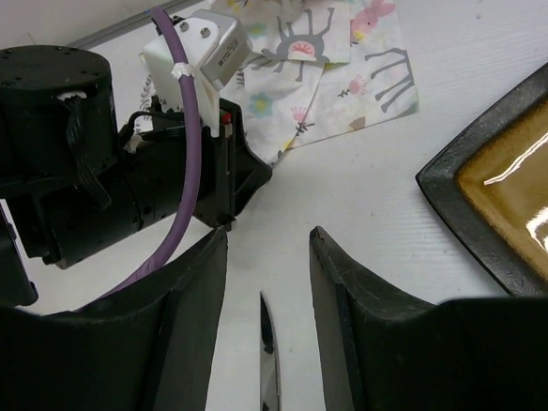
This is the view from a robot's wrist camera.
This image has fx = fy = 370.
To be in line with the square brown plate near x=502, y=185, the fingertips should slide 166 mm right.
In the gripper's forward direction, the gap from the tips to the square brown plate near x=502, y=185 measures 90 mm.
